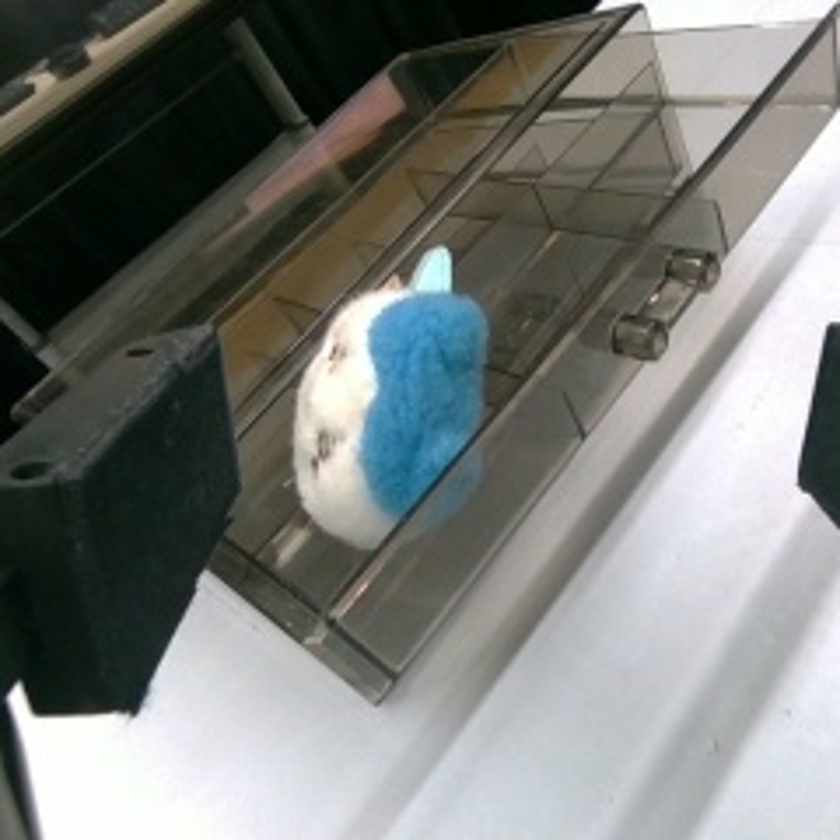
Q: I'd like to know the width of the small plush toy. Give it in centimetres. A rough figure will do.
A: 6 cm
Q: Estimate the distance from the camera to the small plush toy. Give it in centimetres. A rough figure will do.
A: 17 cm
